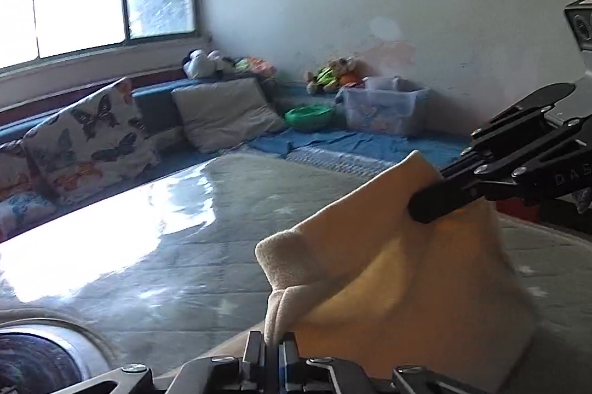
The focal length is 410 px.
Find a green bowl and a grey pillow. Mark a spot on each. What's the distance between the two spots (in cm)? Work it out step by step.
Green bowl: at (306, 118), depth: about 214.9 cm
Grey pillow: at (220, 115), depth: about 221.4 cm
Offset in the image plane: about 47.9 cm
Depth offset = 221.4 - 214.9 = 6.5 cm
Distance = sqrt(offset in the image plane^2 + depth offset^2) = sqrt(47.9^2 + 6.5^2) = 48.3 cm
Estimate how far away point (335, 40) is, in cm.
227.1
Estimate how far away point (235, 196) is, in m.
0.588
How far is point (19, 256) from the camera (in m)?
0.466
